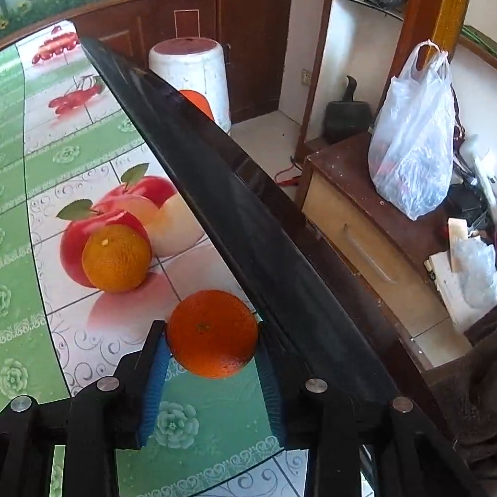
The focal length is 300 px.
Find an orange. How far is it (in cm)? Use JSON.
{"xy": [212, 331], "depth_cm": 10.2}
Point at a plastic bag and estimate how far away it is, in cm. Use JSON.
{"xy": [411, 144], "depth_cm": 56.5}
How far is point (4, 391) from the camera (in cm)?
11.1
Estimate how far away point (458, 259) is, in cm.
54.6
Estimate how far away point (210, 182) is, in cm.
17.1
